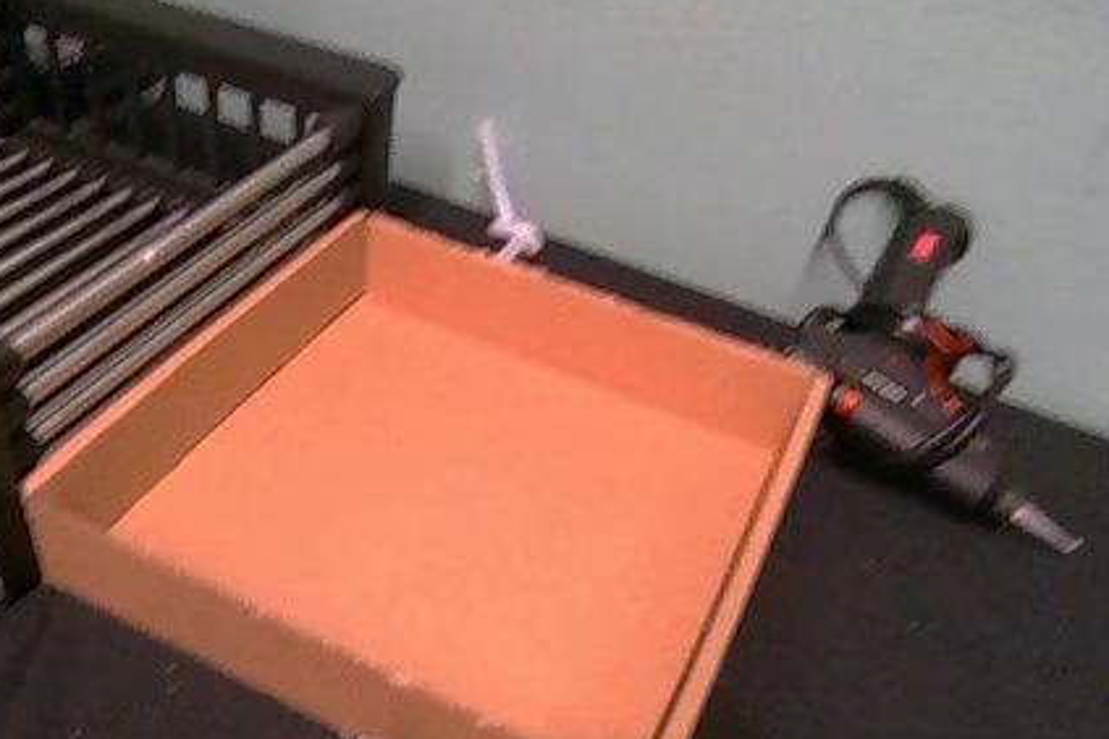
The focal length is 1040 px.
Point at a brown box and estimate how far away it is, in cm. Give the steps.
Pixel: (454, 499)
Edges: (179, 353), (733, 630)
Apparent span = √((733 − 179)² + (630 − 353)²) = 619 px
True span ≈ 19.9 cm
Depth = focal length × true span / apparent span = 1040 × 19.9 / 619 = 33.4 cm
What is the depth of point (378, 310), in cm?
44.4
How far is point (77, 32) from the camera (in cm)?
45.3
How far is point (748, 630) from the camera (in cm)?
33.4
